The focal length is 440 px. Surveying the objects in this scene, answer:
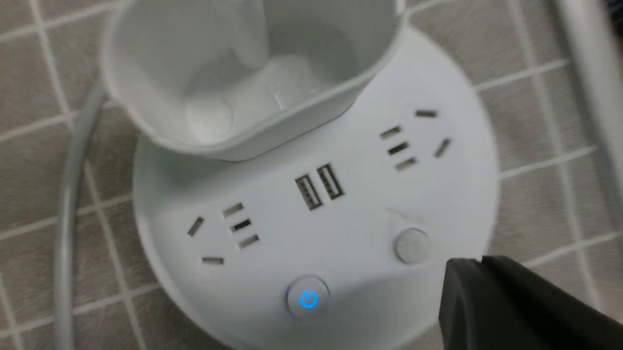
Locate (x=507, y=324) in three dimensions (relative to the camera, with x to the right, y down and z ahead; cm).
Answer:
(3.9, 2.9, 8.9)

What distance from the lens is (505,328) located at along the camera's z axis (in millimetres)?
87

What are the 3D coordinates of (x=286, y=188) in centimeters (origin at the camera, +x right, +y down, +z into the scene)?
(-0.9, 0.3, 15.1)

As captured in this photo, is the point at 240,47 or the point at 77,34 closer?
the point at 240,47

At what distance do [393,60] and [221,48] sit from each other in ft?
0.192

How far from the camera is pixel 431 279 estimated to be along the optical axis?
155mm

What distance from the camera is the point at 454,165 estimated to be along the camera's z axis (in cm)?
15.4

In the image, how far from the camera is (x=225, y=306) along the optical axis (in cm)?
15.3

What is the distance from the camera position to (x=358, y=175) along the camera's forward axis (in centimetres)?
15.2

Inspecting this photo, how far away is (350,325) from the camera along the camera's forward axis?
0.155 meters

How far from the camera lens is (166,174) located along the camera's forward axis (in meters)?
0.150

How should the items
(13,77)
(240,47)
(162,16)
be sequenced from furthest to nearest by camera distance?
(13,77) > (240,47) > (162,16)

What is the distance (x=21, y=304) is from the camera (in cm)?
17.8

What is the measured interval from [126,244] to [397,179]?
11.2cm

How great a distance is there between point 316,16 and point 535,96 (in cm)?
10.0

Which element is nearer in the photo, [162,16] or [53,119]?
[162,16]

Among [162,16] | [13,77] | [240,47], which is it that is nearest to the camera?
[162,16]

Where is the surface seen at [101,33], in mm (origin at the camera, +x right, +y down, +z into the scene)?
(-84, -59, 176)

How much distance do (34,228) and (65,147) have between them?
3.5 cm

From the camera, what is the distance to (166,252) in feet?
0.499

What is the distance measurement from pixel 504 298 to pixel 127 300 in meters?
0.146

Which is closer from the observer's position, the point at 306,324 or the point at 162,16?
the point at 162,16

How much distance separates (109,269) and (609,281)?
0.209 metres
